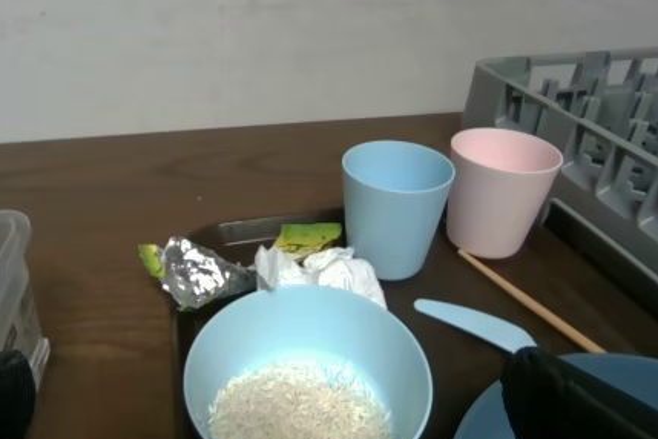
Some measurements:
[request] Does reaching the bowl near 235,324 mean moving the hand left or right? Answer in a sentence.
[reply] In the photo, the bowl near 235,324 is found to the left of the gripper.
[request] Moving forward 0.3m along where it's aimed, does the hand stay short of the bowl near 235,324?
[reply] No
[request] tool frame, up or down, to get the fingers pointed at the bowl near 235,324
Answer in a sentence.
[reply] In the gripper's own frame, the vertical direction toward the bowl near 235,324 is down.
